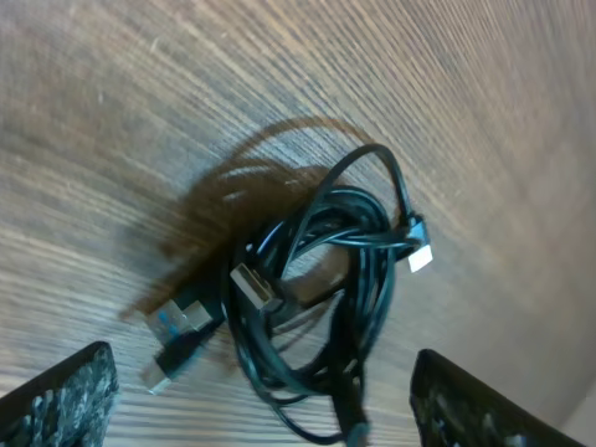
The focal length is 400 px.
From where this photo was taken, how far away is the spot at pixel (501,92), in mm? 210 mm
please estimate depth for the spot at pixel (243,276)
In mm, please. 121 mm
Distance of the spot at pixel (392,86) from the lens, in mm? 166 mm
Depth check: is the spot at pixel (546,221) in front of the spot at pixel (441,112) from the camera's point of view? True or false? false
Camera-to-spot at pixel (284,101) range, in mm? 140 mm
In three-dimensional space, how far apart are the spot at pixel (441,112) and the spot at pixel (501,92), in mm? 44 mm
